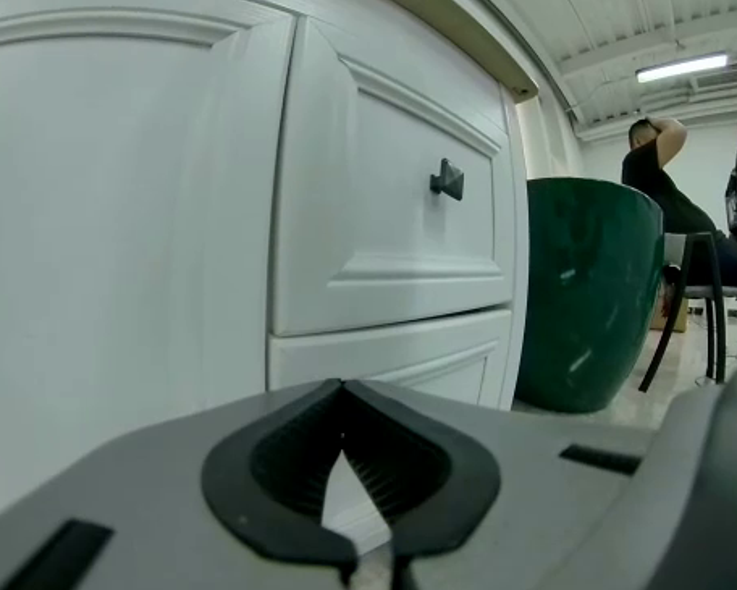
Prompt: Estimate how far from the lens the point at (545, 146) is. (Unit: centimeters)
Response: 188.9 centimeters.

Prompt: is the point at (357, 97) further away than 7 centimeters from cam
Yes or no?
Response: Yes.

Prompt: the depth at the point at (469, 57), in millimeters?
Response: 220 millimeters.

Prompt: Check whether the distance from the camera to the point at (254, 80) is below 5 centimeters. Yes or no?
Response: No.

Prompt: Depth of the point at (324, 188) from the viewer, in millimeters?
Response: 136 millimeters.

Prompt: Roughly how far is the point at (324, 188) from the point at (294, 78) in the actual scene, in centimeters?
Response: 7.6 centimeters.

